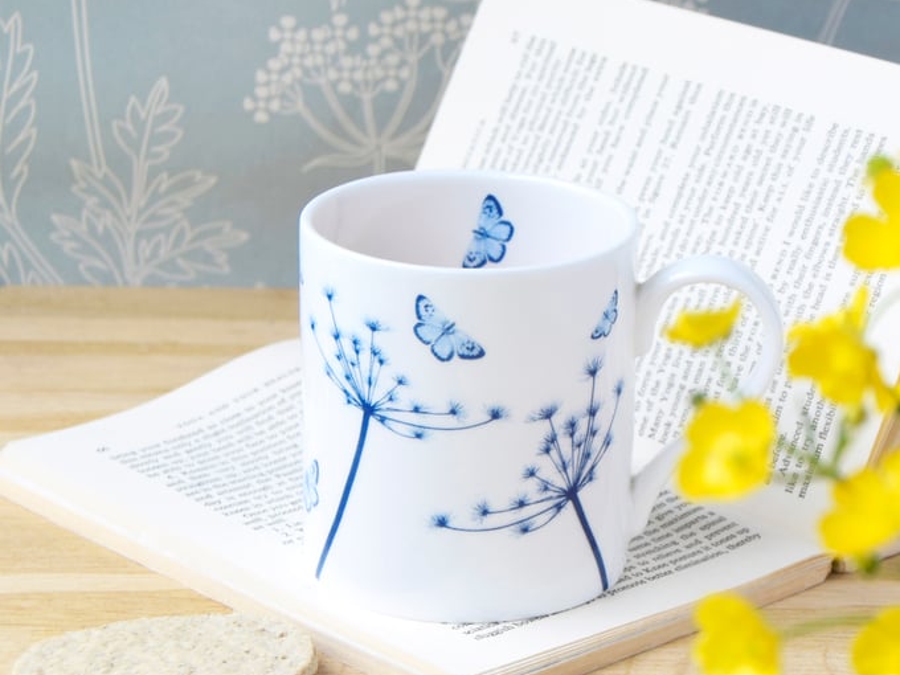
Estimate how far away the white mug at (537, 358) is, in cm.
78.3
